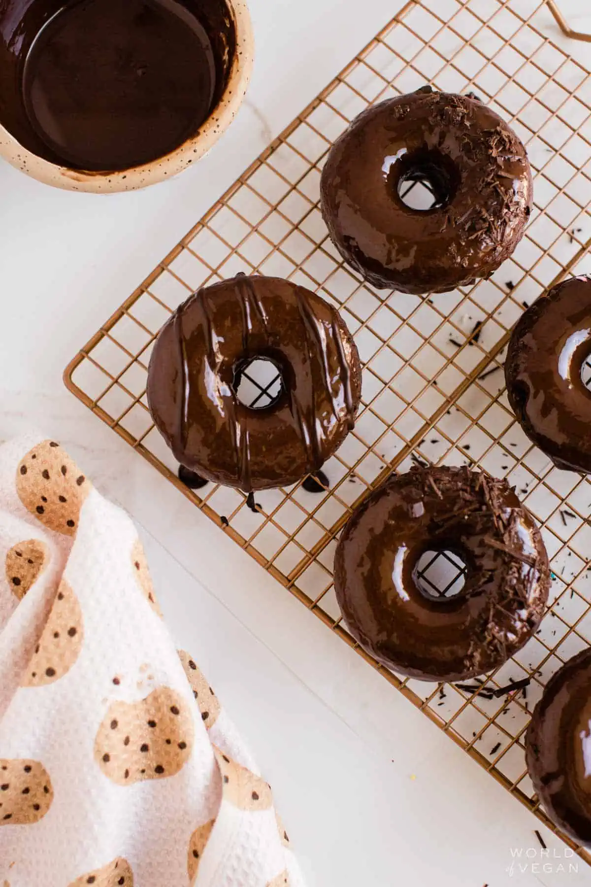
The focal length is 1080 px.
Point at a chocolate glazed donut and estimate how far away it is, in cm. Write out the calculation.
Pixel: (220, 366)
Edge pixels: (172, 450), (337, 311)
Span in pixels = sqrt((337 - 172)**2 + (450 - 311)**2) = 216 px
True span ~ 8.0 cm
Distance from the camera = focal length * true span / span in pixels = 1080 * 8.0 / 216 = 40.0 cm
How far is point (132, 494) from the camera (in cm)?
45.9
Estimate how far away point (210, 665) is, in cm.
45.3
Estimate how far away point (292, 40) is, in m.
0.470
